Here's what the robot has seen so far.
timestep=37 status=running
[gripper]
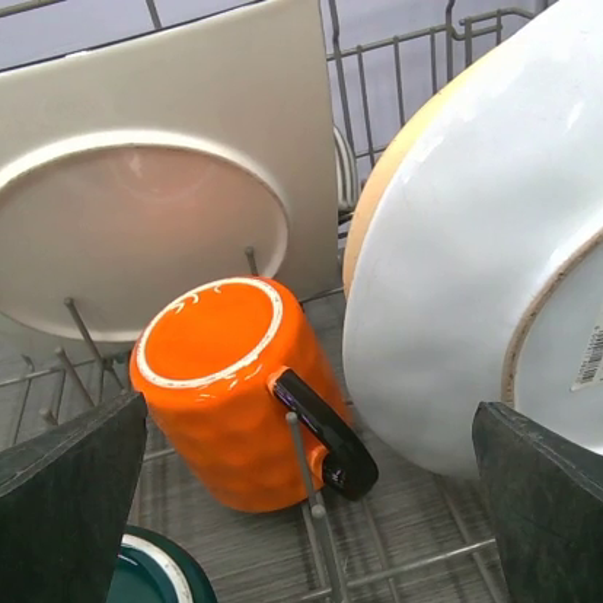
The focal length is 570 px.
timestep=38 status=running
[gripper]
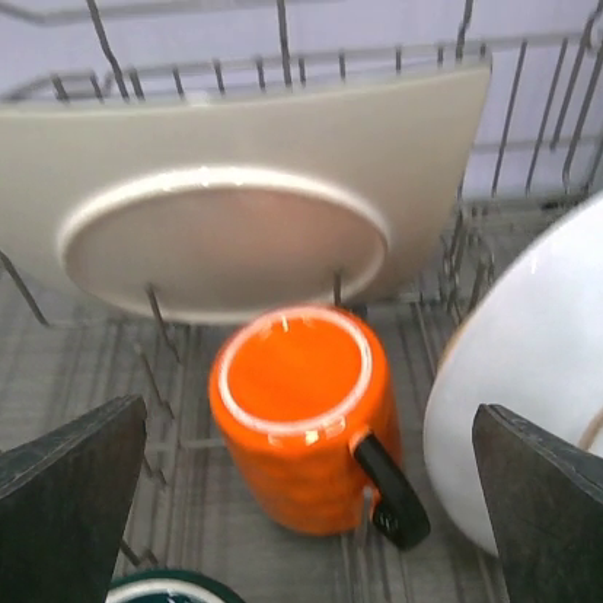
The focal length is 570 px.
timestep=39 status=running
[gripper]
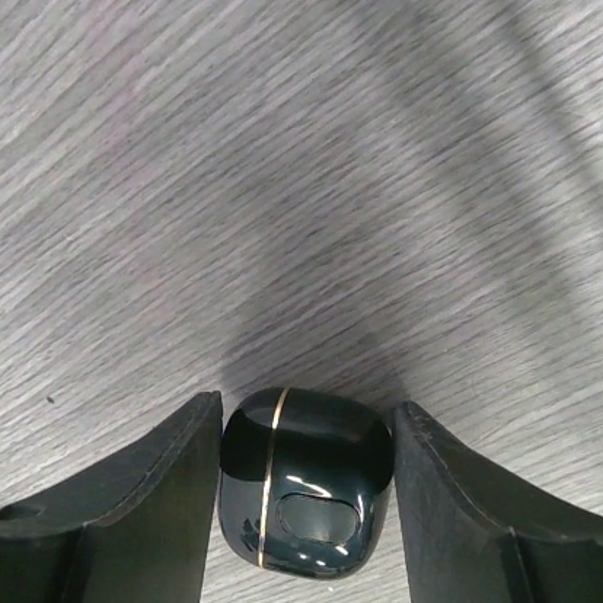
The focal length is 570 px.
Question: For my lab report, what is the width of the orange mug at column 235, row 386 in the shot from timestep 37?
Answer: 7.7 cm

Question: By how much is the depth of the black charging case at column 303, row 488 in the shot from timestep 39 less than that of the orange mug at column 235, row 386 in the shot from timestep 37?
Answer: 9.4 cm

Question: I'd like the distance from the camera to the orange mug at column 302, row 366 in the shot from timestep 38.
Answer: 26.1 cm

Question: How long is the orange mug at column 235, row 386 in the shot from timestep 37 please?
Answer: 11.4 cm

